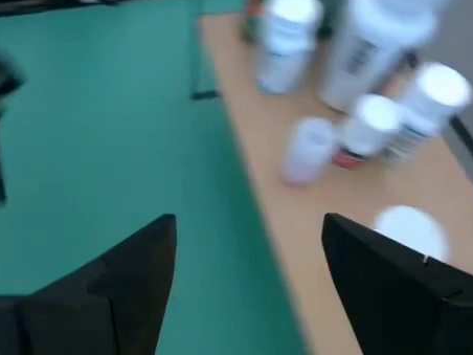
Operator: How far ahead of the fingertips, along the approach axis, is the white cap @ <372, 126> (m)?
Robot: Roughly 0.147 metres
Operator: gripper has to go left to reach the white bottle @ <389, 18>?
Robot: No
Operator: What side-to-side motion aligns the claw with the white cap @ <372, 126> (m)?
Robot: 0.103 metres right
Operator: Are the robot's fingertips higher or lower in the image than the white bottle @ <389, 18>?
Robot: Lower
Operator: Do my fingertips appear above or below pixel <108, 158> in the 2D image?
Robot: Below
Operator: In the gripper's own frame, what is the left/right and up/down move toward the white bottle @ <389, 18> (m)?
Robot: 0.112 metres right and 0.072 metres up
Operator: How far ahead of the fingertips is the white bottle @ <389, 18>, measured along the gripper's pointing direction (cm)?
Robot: Roughly 16.5 centimetres
